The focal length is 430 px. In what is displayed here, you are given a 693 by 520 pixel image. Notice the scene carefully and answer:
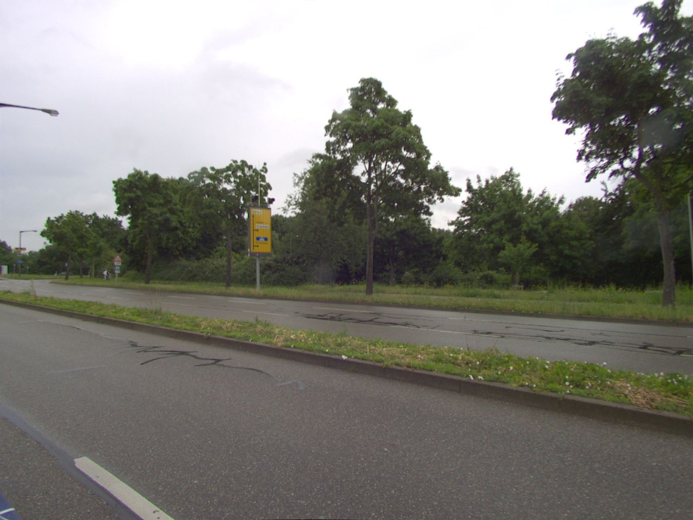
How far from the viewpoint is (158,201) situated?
36208 mm

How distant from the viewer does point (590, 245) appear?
35.3m

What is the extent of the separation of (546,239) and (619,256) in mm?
6758

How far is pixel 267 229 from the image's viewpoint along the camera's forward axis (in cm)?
2800

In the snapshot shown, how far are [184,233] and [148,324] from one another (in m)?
28.9

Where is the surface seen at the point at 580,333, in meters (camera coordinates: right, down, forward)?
(5.50, 1.70, 10.69)

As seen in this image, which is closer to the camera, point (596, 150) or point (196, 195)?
point (596, 150)

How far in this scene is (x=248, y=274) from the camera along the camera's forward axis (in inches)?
1450

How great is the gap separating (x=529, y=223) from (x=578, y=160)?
2011cm

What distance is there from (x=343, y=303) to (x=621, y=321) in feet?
36.8

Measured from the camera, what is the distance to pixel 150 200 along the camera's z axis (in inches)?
1416

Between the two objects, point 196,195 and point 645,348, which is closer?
point 645,348

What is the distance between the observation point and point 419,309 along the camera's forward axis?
1872 centimetres

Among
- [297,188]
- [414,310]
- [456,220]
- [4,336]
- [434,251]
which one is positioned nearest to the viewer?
[4,336]

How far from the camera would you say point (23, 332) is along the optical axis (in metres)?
9.47

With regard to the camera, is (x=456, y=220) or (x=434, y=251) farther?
(x=434, y=251)

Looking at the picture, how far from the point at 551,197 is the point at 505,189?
375 centimetres

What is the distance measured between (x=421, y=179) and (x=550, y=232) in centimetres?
1892

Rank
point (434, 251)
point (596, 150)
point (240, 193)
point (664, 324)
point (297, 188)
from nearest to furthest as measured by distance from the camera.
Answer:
1. point (664, 324)
2. point (596, 150)
3. point (240, 193)
4. point (297, 188)
5. point (434, 251)

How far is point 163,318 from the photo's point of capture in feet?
32.6

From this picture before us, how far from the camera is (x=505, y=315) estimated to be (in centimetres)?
1652

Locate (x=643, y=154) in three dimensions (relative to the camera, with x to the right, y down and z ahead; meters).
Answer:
(9.73, -3.36, 15.00)

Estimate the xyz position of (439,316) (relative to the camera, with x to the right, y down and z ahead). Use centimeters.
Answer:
(315, 187, 1503)
